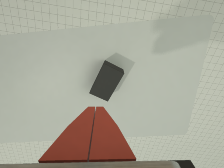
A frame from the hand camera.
The box at (107, 81) is at a depth of 186 mm.
In camera coordinates, the point at (159, 133) has a depth of 265 mm.
The point at (61, 61) and the box at (107, 81) are 90 mm apart.
Looking through the camera, the point at (201, 59) is about 194 mm away.
Going straight from the point at (22, 50) to the point at (74, 48) covers 92 mm.
